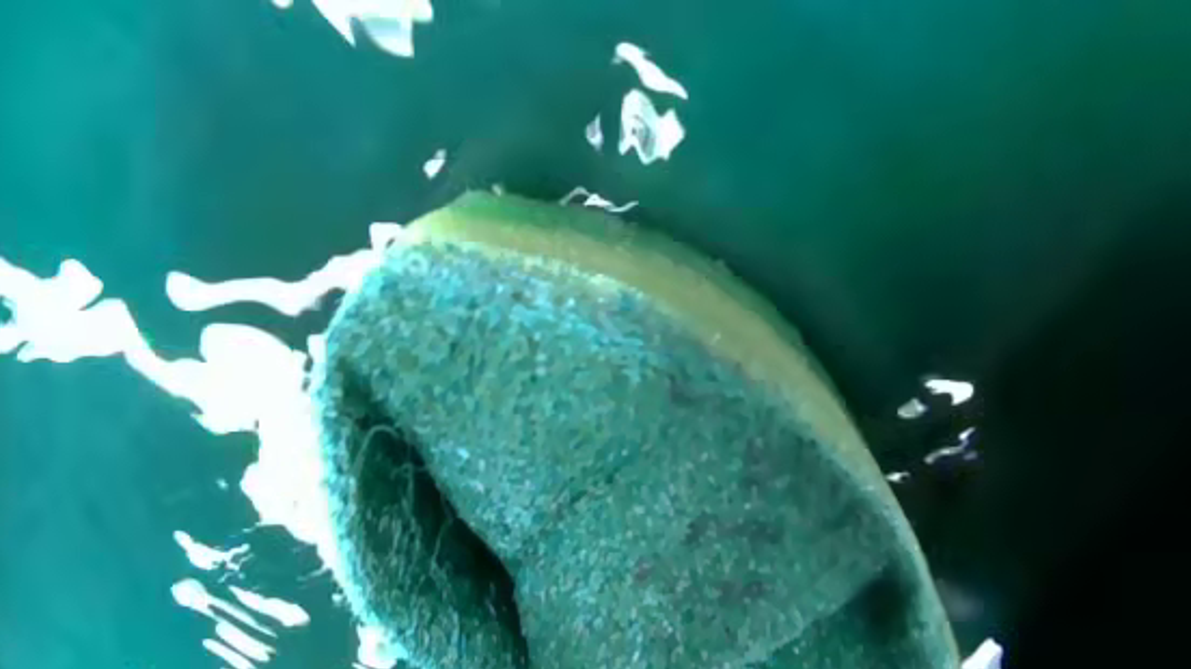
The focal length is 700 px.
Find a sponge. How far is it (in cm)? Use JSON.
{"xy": [624, 531], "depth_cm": 7.0}
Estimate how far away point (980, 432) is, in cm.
8.5
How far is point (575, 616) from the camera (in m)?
0.07
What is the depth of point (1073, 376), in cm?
8.0
